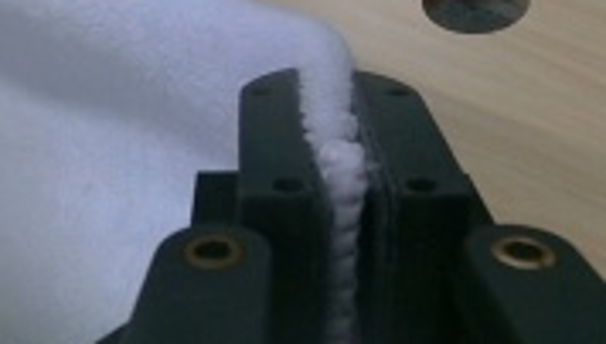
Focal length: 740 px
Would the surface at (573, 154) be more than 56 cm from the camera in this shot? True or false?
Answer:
False
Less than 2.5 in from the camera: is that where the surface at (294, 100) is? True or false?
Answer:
False
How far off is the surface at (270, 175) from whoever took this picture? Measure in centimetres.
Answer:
8.0 cm
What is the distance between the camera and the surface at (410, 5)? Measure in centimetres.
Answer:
35.6 cm
